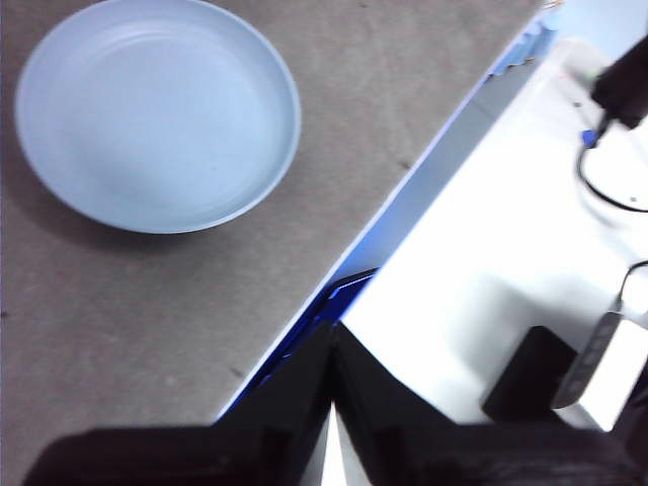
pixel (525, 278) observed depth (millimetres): 406
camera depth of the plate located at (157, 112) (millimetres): 364
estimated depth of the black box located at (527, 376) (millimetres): 374
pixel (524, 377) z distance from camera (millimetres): 374
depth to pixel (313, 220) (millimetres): 371
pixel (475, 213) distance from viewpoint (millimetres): 410
